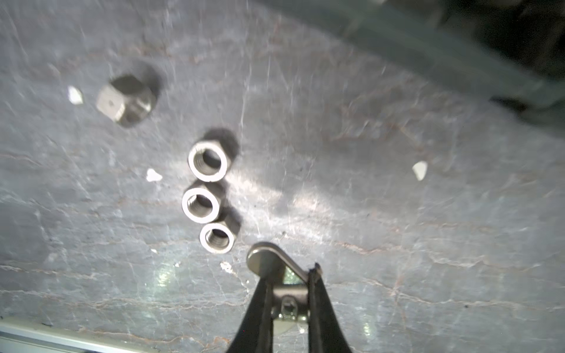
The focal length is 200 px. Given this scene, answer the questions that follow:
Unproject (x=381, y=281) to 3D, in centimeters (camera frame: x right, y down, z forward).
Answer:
(7.5, 8.6, 16.5)

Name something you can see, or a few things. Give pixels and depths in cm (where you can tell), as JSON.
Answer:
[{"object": "table", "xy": [397, 214], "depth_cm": 14.5}, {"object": "short hex screw", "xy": [124, 101], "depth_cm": 9.8}, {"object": "silver wing nut", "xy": [266, 259]}]

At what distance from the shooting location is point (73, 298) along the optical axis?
0.171m

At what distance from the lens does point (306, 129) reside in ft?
0.414

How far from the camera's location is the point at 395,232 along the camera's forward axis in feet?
0.491

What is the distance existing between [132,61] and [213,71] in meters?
0.046

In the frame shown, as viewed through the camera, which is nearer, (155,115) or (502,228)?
(155,115)

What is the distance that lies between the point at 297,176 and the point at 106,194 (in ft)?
0.446

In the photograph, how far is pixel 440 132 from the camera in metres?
0.127

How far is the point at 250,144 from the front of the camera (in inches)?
5.08

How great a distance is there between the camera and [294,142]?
0.422 ft

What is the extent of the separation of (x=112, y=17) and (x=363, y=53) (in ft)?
0.454

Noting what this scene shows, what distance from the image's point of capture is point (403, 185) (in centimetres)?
13.8

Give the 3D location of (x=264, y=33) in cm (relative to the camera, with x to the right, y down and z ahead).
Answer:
(-1.4, -7.0, 11.0)

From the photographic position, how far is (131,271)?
162 mm

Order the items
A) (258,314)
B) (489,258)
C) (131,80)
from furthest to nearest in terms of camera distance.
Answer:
(489,258), (131,80), (258,314)

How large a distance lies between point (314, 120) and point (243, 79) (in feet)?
0.157

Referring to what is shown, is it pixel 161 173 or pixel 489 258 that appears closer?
pixel 161 173
